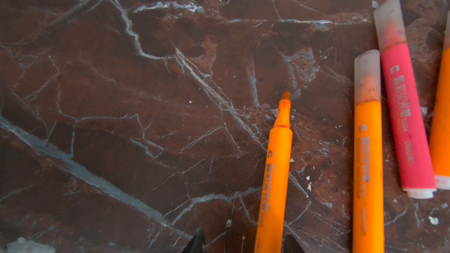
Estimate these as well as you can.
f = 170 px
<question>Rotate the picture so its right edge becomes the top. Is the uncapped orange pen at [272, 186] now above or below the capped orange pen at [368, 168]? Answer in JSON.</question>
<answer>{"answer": "below"}</answer>
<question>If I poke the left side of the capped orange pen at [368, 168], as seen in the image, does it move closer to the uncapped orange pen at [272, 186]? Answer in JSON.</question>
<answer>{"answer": "no"}</answer>
